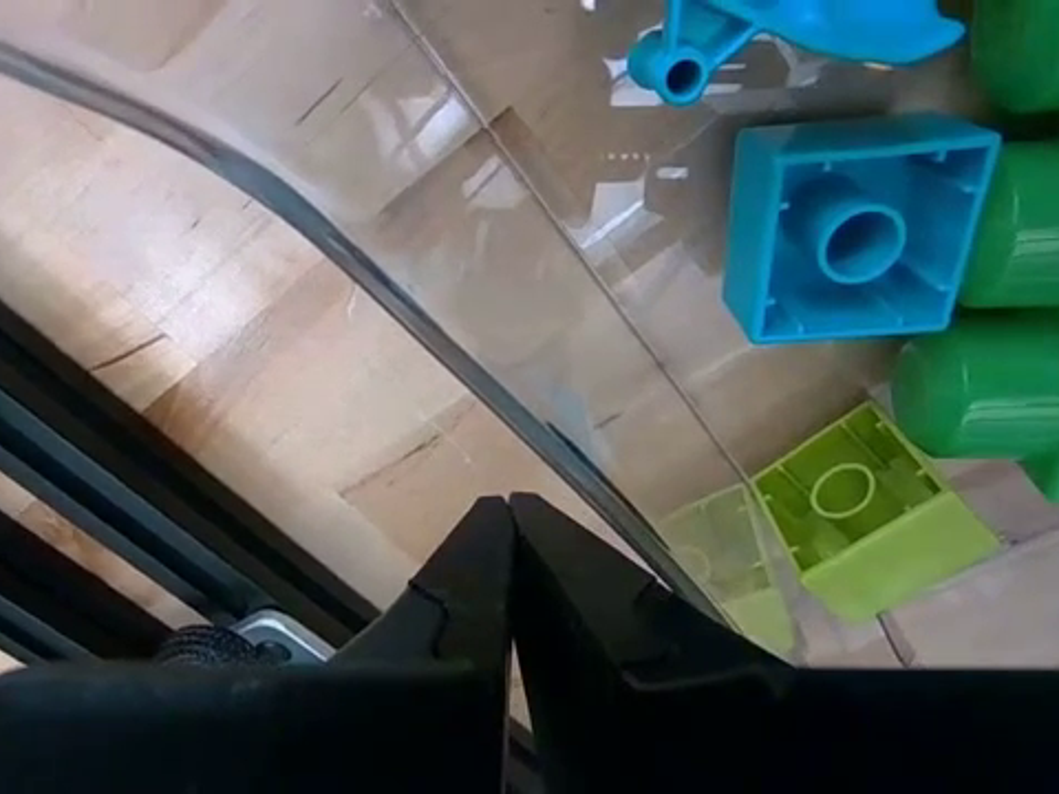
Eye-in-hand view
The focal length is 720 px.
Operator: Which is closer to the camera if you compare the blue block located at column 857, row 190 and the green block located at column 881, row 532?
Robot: blue block
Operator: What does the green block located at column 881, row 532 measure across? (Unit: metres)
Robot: 0.034
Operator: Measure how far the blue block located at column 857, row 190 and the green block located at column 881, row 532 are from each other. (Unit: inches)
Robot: 2.9
